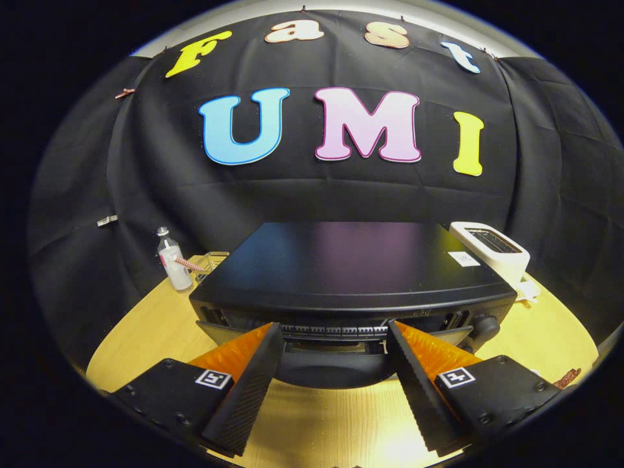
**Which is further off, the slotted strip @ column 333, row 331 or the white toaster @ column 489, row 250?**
The white toaster.

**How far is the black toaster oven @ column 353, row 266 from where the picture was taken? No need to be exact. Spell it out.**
Twenty centimetres.

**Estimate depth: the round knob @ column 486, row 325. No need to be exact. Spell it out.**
Fourteen centimetres.

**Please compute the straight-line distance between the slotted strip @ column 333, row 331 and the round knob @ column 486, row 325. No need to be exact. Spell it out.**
Fifteen centimetres.

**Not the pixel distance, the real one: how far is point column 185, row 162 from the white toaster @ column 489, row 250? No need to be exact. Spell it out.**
Ninety centimetres.

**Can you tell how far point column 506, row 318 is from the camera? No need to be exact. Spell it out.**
Twenty-six centimetres.

